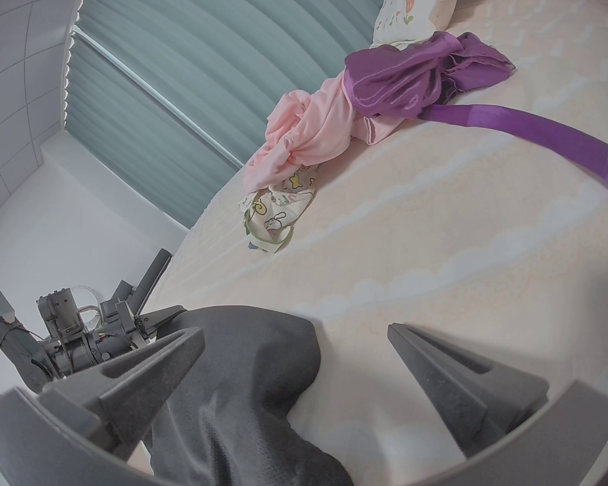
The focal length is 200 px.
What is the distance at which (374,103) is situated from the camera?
0.548ft

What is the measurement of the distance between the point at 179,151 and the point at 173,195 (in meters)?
0.707

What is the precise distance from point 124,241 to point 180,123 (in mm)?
1838

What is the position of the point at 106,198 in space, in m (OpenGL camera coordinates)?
(-2.536, 0.539, -1.849)

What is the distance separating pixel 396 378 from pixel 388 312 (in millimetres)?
35

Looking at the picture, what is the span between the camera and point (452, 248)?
96 mm

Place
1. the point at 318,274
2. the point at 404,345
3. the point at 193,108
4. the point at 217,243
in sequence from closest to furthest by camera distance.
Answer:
the point at 404,345 → the point at 318,274 → the point at 217,243 → the point at 193,108

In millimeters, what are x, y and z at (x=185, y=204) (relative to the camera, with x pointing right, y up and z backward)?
(-1504, 480, -2275)

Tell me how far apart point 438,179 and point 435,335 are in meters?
0.104

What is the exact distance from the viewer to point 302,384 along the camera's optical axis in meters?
0.109

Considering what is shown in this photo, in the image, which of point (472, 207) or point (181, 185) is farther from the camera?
point (181, 185)

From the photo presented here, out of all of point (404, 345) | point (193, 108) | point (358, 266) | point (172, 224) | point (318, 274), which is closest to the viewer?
point (404, 345)

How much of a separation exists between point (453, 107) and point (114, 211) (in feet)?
10.252

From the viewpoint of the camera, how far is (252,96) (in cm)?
126.1

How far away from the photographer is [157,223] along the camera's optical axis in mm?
2336

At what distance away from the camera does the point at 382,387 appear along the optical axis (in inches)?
3.26

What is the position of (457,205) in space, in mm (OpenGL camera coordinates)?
(94, 21, -105)

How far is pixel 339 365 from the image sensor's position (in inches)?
4.18

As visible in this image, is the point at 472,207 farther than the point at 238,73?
No

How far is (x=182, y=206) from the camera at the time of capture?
230.3cm

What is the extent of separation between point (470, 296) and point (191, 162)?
226.3cm

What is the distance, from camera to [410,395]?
2.84 inches
